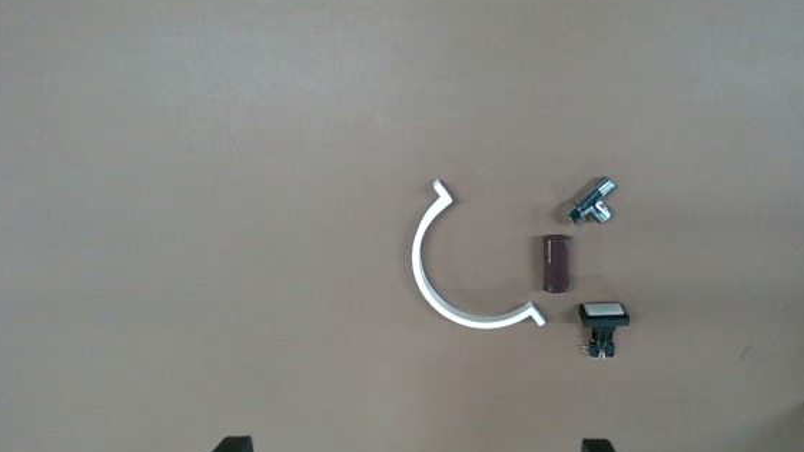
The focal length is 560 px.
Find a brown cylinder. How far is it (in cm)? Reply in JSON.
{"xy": [554, 243], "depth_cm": 60.4}
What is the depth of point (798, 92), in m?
0.580
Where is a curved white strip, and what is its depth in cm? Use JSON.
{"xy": [462, 318], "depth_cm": 63.2}
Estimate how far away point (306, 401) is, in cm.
68.5
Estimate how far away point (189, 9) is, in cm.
58.5
